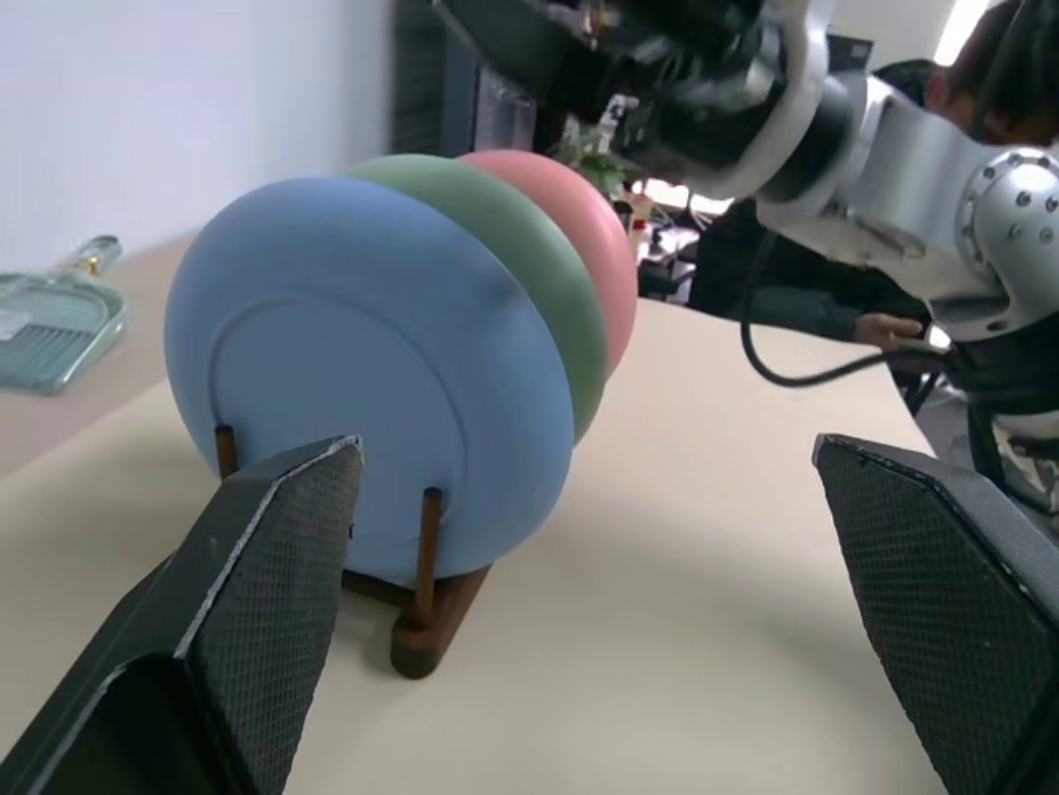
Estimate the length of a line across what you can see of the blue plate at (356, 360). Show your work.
True span ≈ 17.3 cm
Edge pixels: (197, 238), (550, 509)
Apparent span = sqrt((550 - 197)^2 + (509 - 238)^2) = 445 px
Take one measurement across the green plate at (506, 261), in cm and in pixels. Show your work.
True span ≈ 13.5 cm
Edge pixels: (414, 154), (605, 376)
Apparent span = sqrt((605 - 414)^2 + (376 - 154)^2) = 293 px
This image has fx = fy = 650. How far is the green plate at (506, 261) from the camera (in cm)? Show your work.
Depth = focal length * true span / apparent span = 650 * 13.5 / 293 = 29.9 cm
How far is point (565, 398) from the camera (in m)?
0.246
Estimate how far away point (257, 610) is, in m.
0.067
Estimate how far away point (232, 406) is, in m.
0.268
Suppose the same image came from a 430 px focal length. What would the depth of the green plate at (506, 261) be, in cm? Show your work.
Depth = focal length * true span / apparent span = 430 * 13.5 / 293 = 19.8 cm
